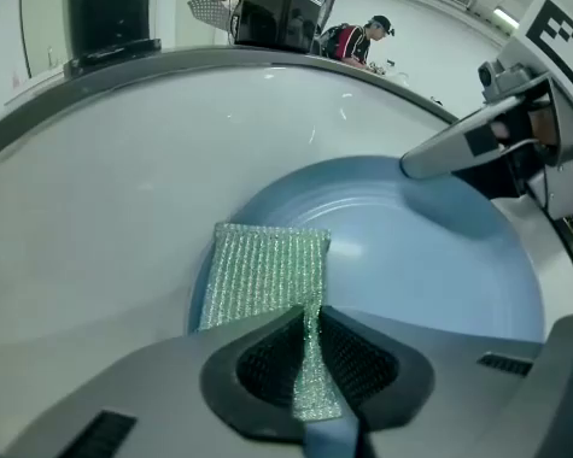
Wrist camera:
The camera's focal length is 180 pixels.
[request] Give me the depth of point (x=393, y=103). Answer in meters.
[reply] 0.167 meters
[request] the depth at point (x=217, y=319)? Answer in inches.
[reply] 4.7 inches
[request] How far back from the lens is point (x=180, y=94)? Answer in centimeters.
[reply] 8.0 centimeters
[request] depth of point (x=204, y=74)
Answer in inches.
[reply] 3.3 inches
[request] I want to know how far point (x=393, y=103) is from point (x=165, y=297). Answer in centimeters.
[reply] 29.0 centimeters
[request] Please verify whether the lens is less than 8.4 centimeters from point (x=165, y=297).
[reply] No
